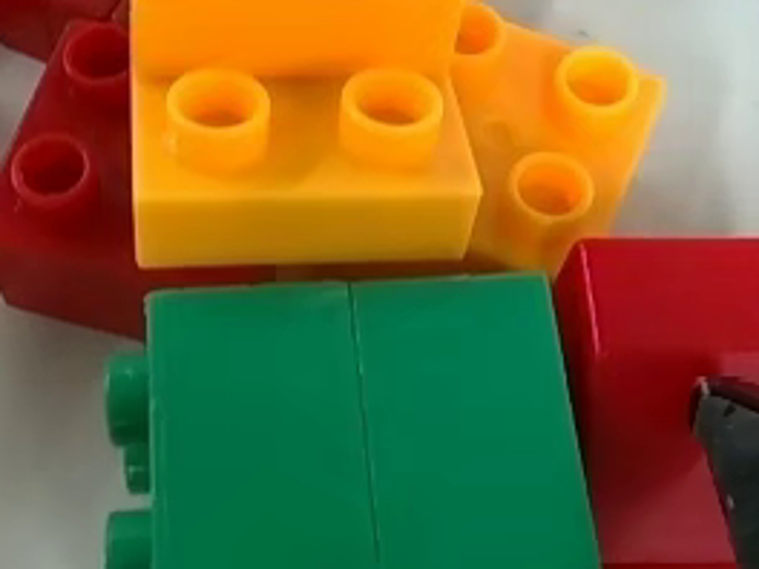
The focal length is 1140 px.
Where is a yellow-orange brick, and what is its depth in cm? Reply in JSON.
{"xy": [559, 116], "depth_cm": 12.3}
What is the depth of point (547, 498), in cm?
9.9
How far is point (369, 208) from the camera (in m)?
0.106
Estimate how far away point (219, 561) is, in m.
0.096
